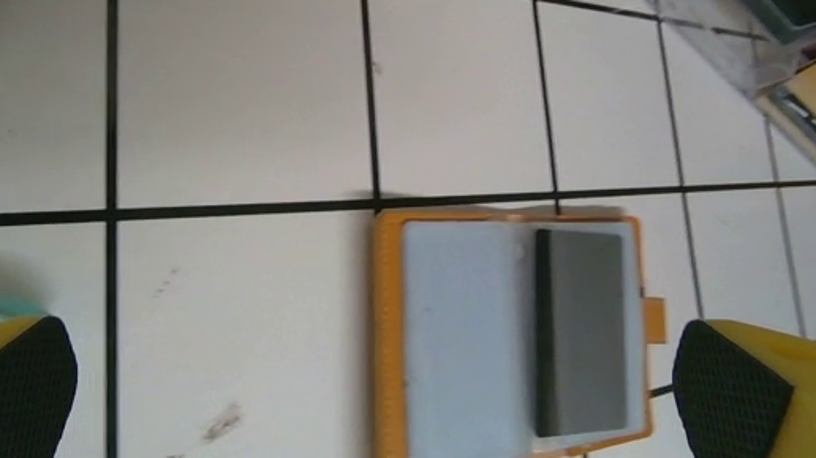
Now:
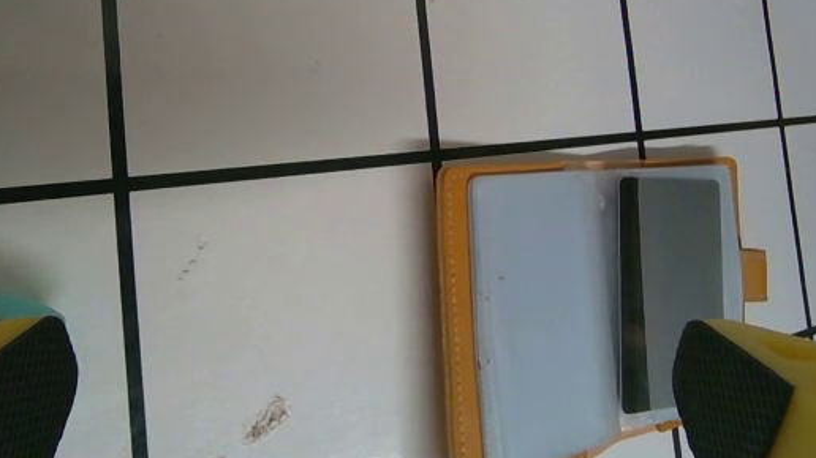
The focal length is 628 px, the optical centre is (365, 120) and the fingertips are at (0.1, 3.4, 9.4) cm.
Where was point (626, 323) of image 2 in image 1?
[539, 357]
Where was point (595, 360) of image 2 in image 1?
[510, 387]
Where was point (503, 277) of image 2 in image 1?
[430, 308]
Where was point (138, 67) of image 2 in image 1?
[133, 121]
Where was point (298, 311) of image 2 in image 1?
[254, 330]
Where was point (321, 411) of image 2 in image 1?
[270, 419]
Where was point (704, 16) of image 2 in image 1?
[614, 96]
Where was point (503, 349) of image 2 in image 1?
[428, 372]
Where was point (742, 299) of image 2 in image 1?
[644, 340]
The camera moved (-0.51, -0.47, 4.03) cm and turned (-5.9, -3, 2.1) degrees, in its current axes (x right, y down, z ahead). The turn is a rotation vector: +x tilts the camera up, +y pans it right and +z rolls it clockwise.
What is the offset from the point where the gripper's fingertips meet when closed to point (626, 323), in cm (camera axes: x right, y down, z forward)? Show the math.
In image 1: (539, 357)
Lens distortion: small
With the camera's turn undone = (539, 357) rotated by (5.9, 3, -2.1) degrees = (576, 282)
Shift in x = 576 - 626 = -50 px
Pixels from centre = 576 - 365 = 211 px
Depth = (focal length · move right - pixels from centre · move ahead) / shift = (628 · (-0.51) - 211 · 4.03) / (-50) = (-320.28 - 850.33) / (-50) = -1170.61 / (-50) = 23.4 cm
Right of the camera ≈ 9.8 cm
Down from the camera ≈ 7.7 cm
From the fingertips = (right, down, depth) - fingertips = (9.8, 7.7, 23.4) - (0.1, 3.4, 9.4) = (9.7, 4.3, 14.0) cm
Between the fingers? no
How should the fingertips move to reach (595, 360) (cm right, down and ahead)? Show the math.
In image 1: (510, 387)
Lens distortion: small
With the camera's turn undone = (510, 387) rotated by (5.9, 3, -2.1) degrees = (547, 311)
Shift in y = 311 - 360 = -49 px
Pixels from centre = 311 - 120 = 191 px
Depth = (focal length · move down - pixels from centre · move ahead) / shift = (628 · (-0.47) - 191 · 4.03) / (-49) = (-295.16 - 769.73) / (-49) = -1064.89 / (-49) = 21.7 cm
Right of the camera ≈ 8.0 cm
Down from the camera ≈ 8.4 cm
From the fingertips = (right, down, depth) - fingertips = (8.0, 8.4, 21.7) - (0.1, 3.4, 9.4) = (7.9, 5.0, 12.3) cm
Between the fingers? no
